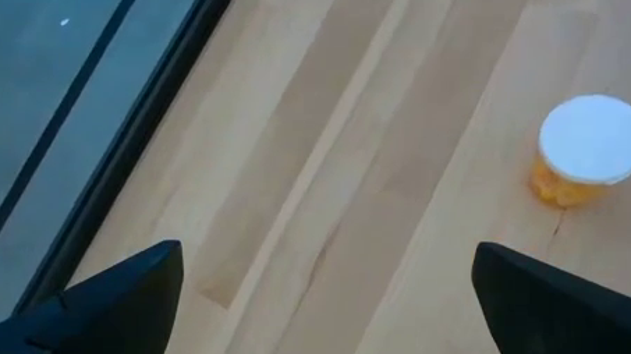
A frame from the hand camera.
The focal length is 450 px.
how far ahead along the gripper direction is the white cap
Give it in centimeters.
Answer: 11.8
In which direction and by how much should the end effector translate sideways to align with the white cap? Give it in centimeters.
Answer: 14.0 to the right
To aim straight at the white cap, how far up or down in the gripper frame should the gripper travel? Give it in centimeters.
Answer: 0.8 up
